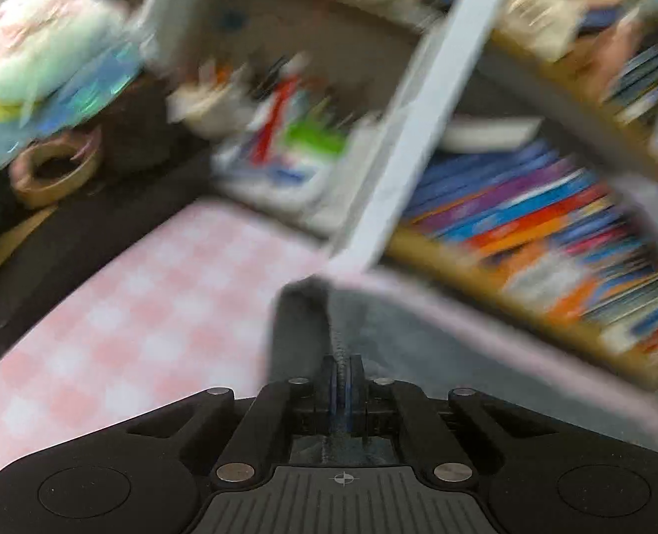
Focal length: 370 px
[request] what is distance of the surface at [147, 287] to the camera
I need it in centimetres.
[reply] 28.5
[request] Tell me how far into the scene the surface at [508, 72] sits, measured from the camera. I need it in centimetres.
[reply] 41.4
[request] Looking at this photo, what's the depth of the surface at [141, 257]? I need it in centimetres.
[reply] 31.0
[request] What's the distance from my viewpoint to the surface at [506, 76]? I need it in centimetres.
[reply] 41.8
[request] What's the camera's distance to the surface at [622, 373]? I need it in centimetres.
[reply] 47.5
